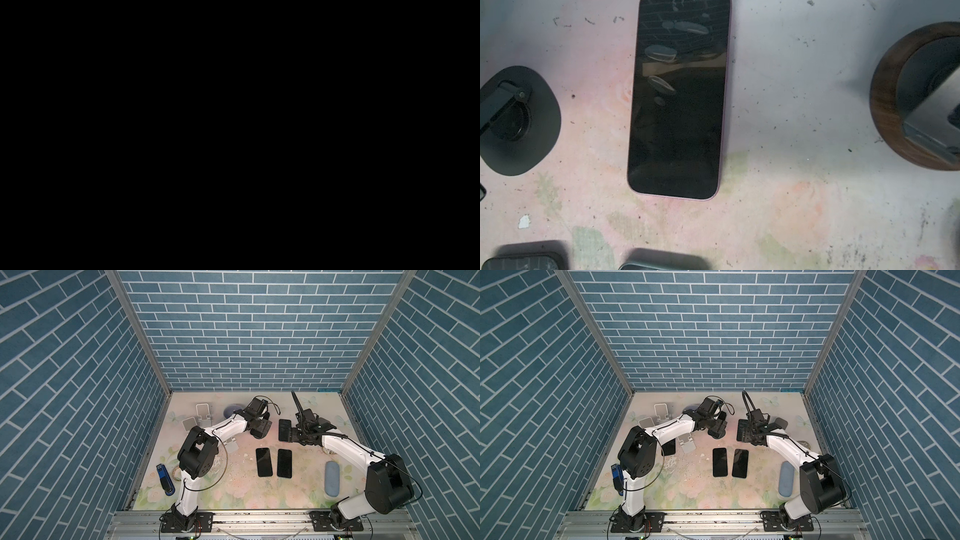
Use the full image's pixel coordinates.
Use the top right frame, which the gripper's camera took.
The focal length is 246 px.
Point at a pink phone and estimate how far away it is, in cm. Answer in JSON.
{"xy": [677, 94], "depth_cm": 18.4}
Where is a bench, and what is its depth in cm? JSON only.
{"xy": [803, 188], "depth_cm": 17.9}
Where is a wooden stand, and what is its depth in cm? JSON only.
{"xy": [894, 97], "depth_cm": 16.5}
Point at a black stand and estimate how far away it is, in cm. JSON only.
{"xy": [515, 132], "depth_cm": 20.2}
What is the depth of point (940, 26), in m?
0.17
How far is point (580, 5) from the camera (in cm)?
20.5
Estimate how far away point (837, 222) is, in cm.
17.5
